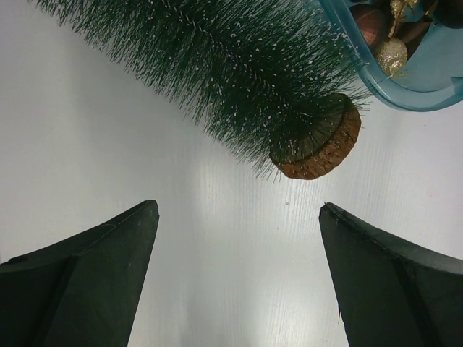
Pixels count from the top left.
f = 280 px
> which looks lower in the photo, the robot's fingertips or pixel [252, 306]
pixel [252, 306]
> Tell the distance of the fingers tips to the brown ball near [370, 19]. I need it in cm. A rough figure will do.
22
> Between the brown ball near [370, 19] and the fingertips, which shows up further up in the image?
the brown ball near [370, 19]
